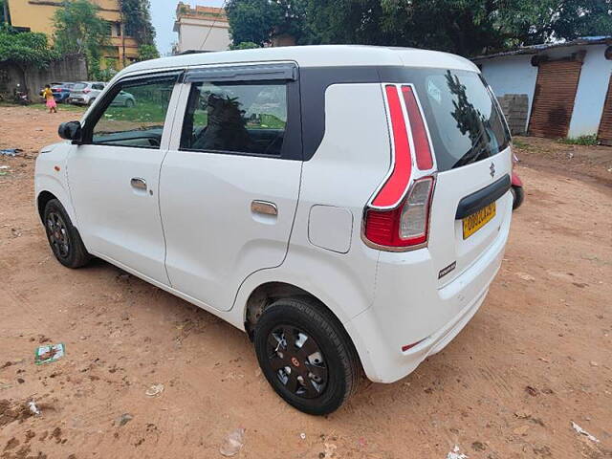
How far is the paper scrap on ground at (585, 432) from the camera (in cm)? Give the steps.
Opposite edges: (571, 422), (598, 442)
Physical size ≈ 17.3 cm
Size in the image = sqrt((598 - 571)^2 + (442 - 422)^2) = 34 px
Focal length ≈ 420 px
Depth = focal length * physical size / size in the image = 420 * 17.3 / 34 = 213.7 cm
